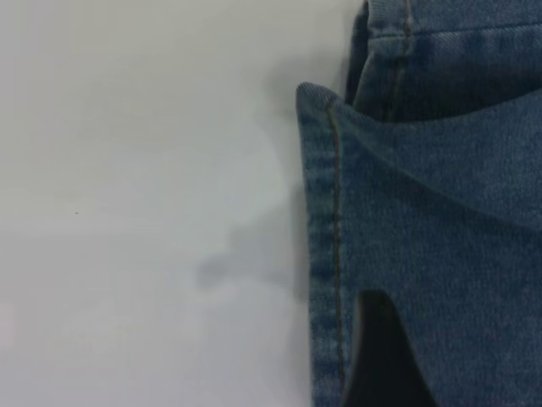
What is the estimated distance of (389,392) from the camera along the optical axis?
0.277 ft

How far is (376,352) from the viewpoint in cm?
9.7

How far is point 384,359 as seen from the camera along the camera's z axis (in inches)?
3.72
